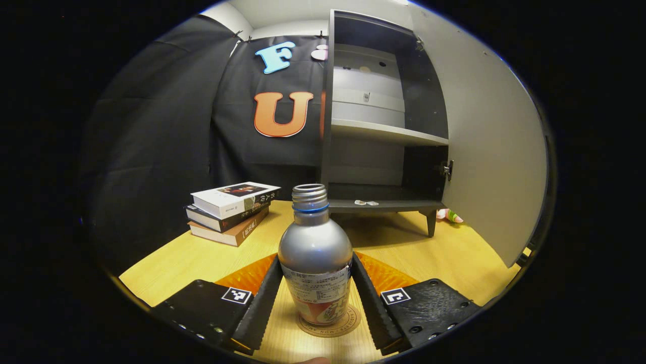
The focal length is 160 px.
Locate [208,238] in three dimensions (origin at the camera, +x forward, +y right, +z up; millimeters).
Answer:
(347, -314, -174)

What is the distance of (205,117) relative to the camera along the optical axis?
619mm

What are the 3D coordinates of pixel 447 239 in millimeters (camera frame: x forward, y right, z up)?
(363, 399, -200)

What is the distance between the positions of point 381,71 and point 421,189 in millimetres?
626

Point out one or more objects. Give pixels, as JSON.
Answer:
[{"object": "round brown printed coaster", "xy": [332, 331]}, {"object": "pale shelf", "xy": [378, 133]}, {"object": "pale wooden tabletop", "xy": [172, 265]}]

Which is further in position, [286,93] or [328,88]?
[286,93]

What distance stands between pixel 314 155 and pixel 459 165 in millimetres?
604

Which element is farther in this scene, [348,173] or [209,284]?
[348,173]

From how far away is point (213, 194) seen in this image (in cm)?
39.2

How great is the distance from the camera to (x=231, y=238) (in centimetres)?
34.5

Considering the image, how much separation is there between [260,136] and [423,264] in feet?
2.810

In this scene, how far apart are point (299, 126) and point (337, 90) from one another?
0.283m

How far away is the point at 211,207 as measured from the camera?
1.091 feet

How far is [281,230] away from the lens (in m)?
0.468

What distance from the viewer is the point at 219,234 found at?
341 mm

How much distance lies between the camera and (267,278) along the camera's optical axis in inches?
3.56

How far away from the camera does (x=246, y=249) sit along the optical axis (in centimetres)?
34.7

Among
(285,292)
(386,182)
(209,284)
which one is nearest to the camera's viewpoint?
(209,284)
